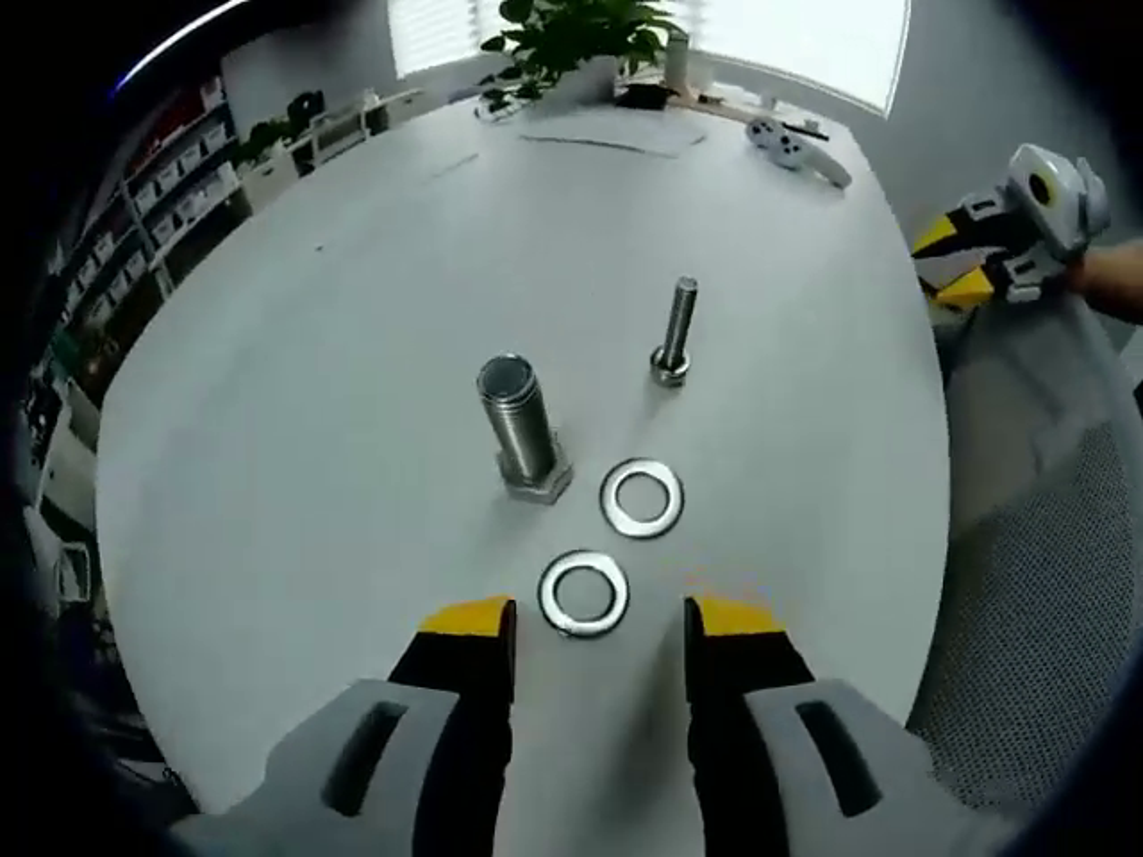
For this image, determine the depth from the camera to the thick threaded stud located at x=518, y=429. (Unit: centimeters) 12.0
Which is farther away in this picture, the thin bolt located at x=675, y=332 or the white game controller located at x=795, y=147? white game controller
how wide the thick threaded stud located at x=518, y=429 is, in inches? 0.7
